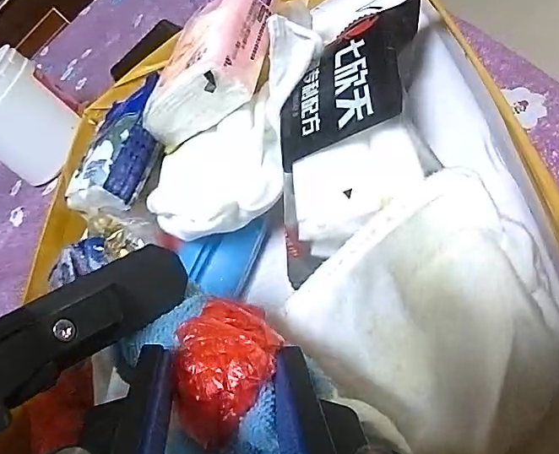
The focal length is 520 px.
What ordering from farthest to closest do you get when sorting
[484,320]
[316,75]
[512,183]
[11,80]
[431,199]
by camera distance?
[11,80] > [316,75] > [512,183] > [431,199] > [484,320]

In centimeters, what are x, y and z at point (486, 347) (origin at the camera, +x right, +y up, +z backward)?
(4.9, -2.7, -11.2)

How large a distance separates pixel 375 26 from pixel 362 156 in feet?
0.204

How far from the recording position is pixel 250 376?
11.7cm

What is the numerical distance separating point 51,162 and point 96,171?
0.209 meters

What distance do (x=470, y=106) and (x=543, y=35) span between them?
4.227 ft

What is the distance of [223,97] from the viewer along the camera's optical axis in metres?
0.200

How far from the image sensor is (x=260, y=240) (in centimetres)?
20.7

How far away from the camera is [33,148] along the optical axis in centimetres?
39.8

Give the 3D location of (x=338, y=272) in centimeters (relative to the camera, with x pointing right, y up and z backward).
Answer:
(1.8, -1.4, -15.4)

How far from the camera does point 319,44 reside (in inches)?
7.29

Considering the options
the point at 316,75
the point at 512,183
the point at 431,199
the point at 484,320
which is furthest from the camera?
the point at 316,75

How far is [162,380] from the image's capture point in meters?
0.108

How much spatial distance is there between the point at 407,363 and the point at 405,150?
6.5cm

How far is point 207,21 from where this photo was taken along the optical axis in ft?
0.708

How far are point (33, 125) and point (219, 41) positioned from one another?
0.862ft

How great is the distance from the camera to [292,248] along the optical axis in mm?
171

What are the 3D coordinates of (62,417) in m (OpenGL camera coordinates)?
(-0.088, -0.079, -0.190)

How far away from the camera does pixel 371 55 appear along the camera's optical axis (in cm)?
17.6

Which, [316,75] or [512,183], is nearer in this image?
[512,183]

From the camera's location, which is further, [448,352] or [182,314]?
[182,314]

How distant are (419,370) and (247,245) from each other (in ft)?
0.315

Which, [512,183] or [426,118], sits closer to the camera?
[512,183]
